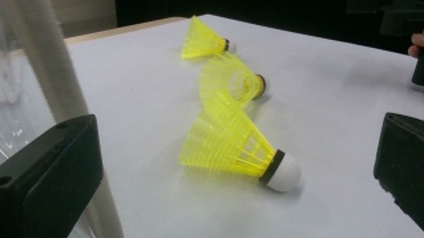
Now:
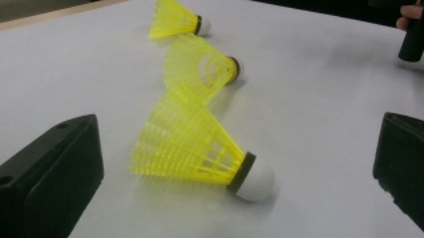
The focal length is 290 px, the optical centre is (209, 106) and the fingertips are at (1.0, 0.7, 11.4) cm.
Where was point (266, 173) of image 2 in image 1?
[294, 166]
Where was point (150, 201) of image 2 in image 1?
[193, 188]
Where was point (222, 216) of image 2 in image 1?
[255, 202]
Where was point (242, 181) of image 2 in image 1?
[273, 173]
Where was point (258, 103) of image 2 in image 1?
[282, 115]
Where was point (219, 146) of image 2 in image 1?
[255, 142]
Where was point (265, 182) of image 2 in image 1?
[292, 175]
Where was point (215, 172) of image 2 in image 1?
[251, 163]
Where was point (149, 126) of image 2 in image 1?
[199, 122]
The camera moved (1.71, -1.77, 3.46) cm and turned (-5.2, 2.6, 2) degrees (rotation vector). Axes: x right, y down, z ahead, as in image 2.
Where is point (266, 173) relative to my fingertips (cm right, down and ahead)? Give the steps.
Match in image 1: (294, 166)
Lens distortion: small
Without the rotation = (294, 166) rotated by (5.2, -2.6, -2) degrees = (280, 136)
Disparity in y = 136 - 173 = -37 px
Pixels from centre = 136 - 106 = 30 px
Depth = (focal length × move down - pixels from centre × move ahead) / disparity = (290 × (-1.77) - 30 × 3.46) / (-37) = (-513.3 - 103.8) / (-37) = -617.1 / (-37) = 16.7 cm
Right of the camera = (x - centre x) × depth / focal length = (266 - 209) × 16.7 / 290 = 3.3 cm
Down from the camera = (y - centre y) × depth / focal length = (173 - 106) × 16.7 / 290 = 3.9 cm
From the fingertips = (right, down, depth) - fingertips = (3.3, 3.9, 16.7) - (1.0, 0.7, 11.4) = (2.3, 3.2, 5.3) cm
Would the fingertips close on that exact spot? no
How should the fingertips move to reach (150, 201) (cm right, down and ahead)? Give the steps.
Match in image 1: (193, 188)
Lens distortion: small
Without the rotation = (193, 188) rotated by (5.2, -2.6, -2) degrees = (183, 161)
Disparity in y = 161 - 201 = -40 px
Pixels from centre = 161 - 106 = 55 px
Depth = (focal length × move down - pixels from centre × move ahead) / disparity = (290 × (-1.77) - 55 × 3.46) / (-40) = (-513.3 - 190.3) / (-40) = -703.6 / (-40) = 17.6 cm
Right of the camera = (x - centre x) × depth / focal length = (150 - 209) × 17.6 / 290 = -3.6 cm
Down from the camera = (y - centre y) × depth / focal length = (201 - 106) × 17.6 / 290 = 5.8 cm
From the fingertips = (right, down, depth) - fingertips = (-3.6, 5.8, 17.6) - (1.0, 0.7, 11.4) = (-4.6, 5.1, 6.2) cm
Would the fingertips close on that exact spot? no
